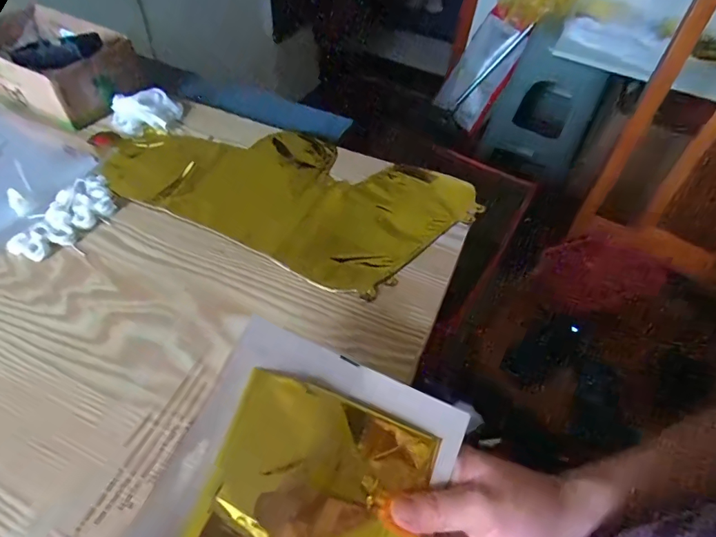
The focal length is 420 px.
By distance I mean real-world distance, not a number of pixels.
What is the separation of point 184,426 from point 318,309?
143 millimetres

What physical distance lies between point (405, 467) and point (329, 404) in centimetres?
6.3

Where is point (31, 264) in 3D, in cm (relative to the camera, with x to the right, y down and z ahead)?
(-31.0, -0.4, 40.3)

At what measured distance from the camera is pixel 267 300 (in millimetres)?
394

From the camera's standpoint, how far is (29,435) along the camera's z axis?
307 millimetres

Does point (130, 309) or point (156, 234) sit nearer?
point (130, 309)

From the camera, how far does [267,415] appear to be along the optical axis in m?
0.27

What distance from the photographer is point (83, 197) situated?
17.69 inches

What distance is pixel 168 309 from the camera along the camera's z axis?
380mm

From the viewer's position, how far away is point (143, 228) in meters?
0.44

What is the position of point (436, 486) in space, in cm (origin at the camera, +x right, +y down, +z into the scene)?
(5.0, 13.8, 26.9)

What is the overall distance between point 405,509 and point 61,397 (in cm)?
26.8

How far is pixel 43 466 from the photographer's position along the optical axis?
296 millimetres

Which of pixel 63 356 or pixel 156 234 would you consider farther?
pixel 156 234

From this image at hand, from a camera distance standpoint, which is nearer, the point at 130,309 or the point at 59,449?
the point at 59,449

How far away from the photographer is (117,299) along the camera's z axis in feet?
1.26

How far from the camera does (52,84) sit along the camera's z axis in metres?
0.51

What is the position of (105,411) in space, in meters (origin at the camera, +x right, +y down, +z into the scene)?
(-0.191, 0.108, 0.320)

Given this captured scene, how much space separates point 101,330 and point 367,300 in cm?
23.2

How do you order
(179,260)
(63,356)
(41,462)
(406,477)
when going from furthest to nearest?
(179,260) > (63,356) > (41,462) > (406,477)

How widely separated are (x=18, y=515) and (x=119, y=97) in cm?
49.2

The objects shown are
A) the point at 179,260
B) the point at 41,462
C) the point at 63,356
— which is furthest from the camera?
the point at 179,260

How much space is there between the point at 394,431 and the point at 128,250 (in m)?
0.32
